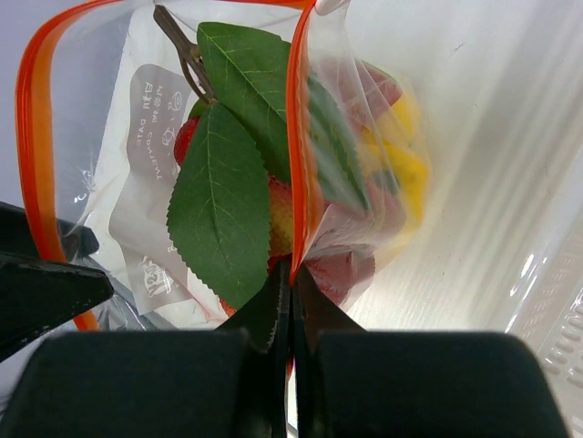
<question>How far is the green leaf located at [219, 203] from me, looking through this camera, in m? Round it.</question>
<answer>0.13 meters</answer>
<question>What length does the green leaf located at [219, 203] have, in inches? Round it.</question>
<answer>3 inches</answer>
